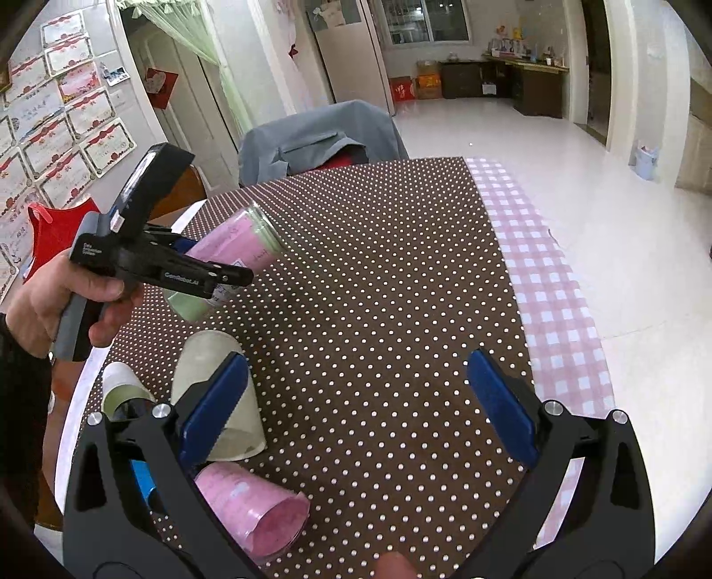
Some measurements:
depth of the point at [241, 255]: 0.252 metres
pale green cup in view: Yes
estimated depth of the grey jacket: 0.699 metres
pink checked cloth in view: Yes
